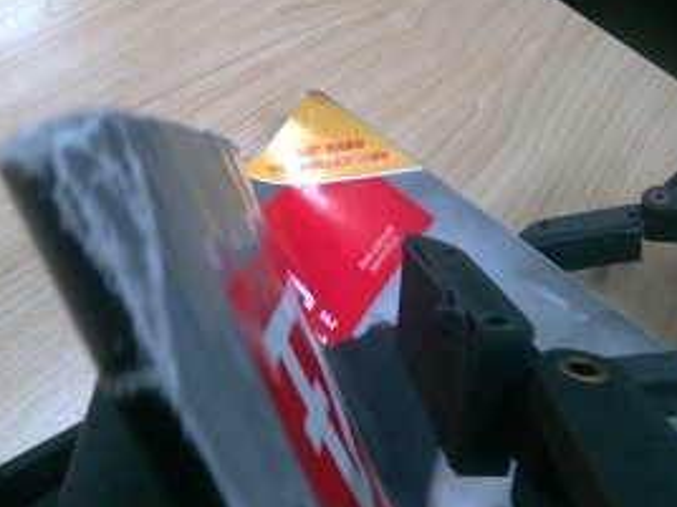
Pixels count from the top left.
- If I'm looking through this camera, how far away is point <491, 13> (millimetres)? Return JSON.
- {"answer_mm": 309}
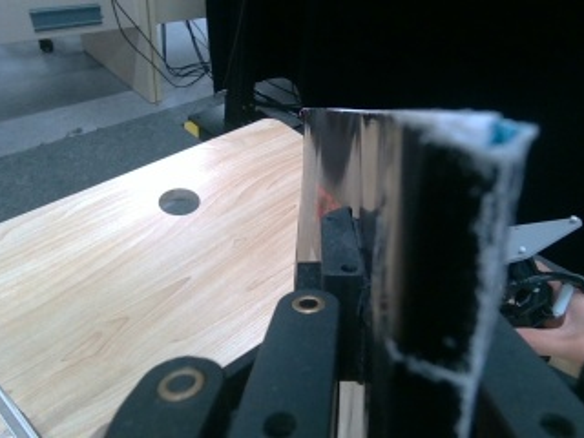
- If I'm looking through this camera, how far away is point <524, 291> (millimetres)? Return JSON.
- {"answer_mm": 346}
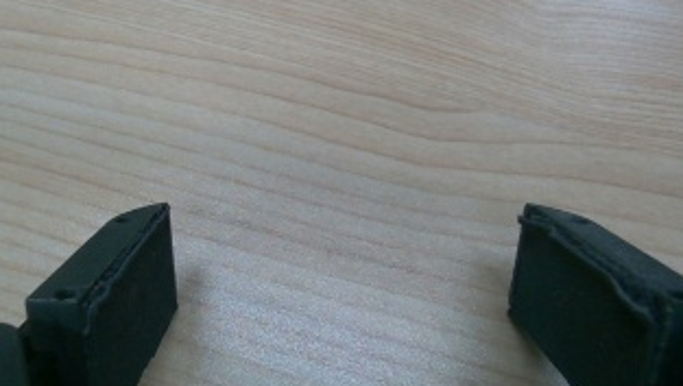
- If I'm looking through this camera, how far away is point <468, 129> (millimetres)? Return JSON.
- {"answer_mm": 129}
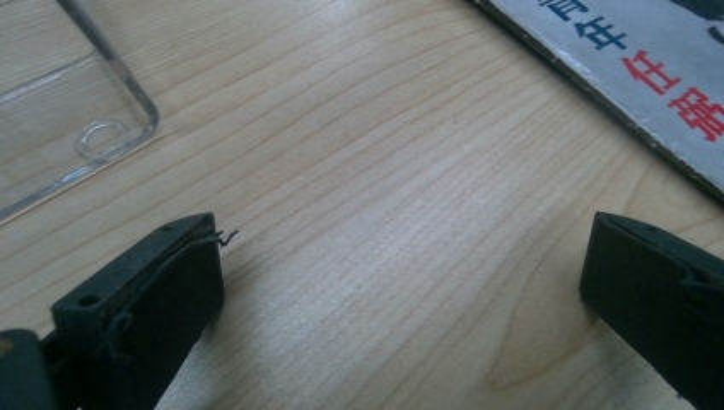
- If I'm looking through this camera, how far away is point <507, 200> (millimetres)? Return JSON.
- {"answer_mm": 108}
